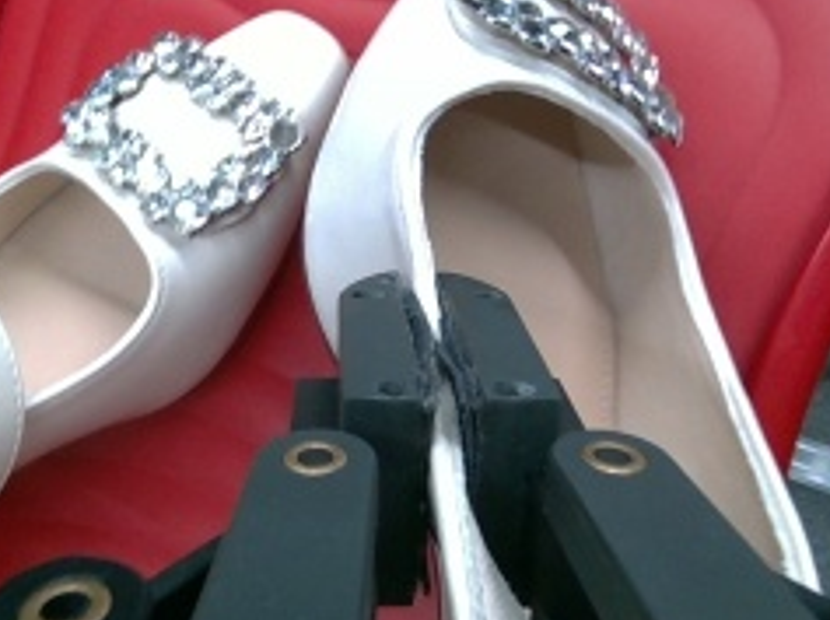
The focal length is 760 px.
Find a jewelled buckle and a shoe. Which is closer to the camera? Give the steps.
Jewelled buckle: at (190, 204), depth ≈ 17.1 cm
Shoe: at (92, 271), depth ≈ 20.6 cm
Depths: 17.1 < 20.6
Closer to the camera: jewelled buckle
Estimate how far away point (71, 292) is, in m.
0.206
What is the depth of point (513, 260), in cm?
17.3
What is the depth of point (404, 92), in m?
0.144
